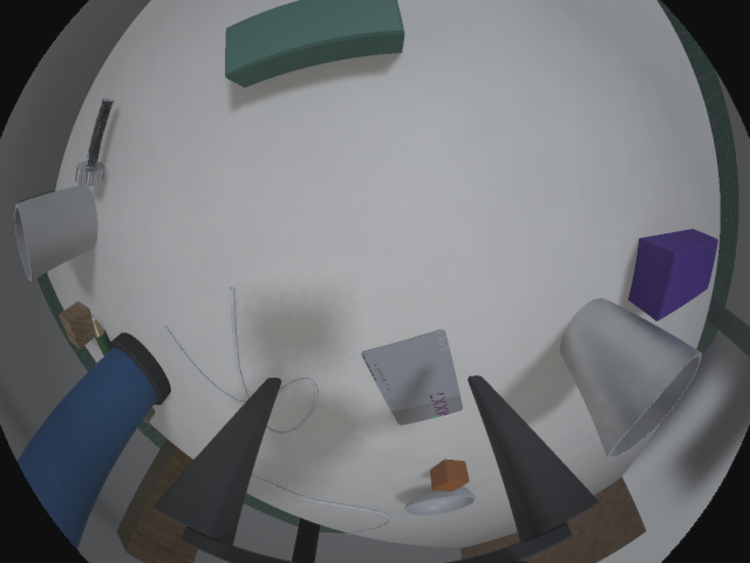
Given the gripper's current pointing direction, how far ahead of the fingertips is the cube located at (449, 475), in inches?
0.9 in.
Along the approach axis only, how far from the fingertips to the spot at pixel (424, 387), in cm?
Around 4.2 cm to go.
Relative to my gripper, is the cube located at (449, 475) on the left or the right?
Right, no doubt.
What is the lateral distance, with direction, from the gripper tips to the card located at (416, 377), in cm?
2.8 cm to the right to line up with the card located at (416, 377).
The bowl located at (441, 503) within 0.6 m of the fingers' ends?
Yep.
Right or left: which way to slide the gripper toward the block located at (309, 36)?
Left, as far as I can tell.
